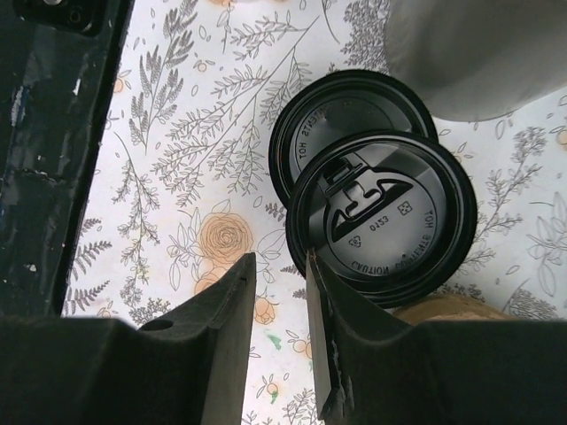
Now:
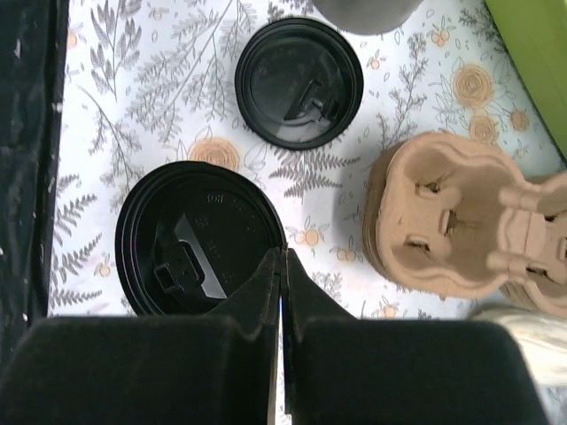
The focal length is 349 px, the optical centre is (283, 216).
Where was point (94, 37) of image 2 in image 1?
[138, 85]
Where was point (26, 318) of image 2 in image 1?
hidden
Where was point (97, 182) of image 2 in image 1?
[114, 231]
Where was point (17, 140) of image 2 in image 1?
[61, 174]
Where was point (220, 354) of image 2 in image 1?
on the gripper
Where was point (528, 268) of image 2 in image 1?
out of view
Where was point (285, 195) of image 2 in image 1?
[294, 296]
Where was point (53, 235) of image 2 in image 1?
[72, 269]
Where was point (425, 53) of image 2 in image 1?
[540, 158]
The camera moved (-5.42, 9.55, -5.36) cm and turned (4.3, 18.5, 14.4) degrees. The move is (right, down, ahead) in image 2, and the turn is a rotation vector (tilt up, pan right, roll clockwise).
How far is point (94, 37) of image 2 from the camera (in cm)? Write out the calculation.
In image 1: (138, 85)
Lens distortion: small
Corrected for the turn = (138, 85) rotated by (-4.3, -18.5, -14.4) degrees = (-48, 151)
Disparity in x = -48 - 94 = -142 px
Pixels from centre = -48 - 283 = -331 px
Depth = (focal length × move right - pixels from centre × move ahead) / disparity = (349 × (-5.42) - (-331) × (-5.36)) / (-142) = (-1891.58 - 1774.16) / (-142) = -3665.74 / (-142) = 25.8 cm
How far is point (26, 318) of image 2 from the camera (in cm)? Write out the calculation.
In image 1: hidden, so can't triangulate
Estimated depth ≈ 25.5 cm
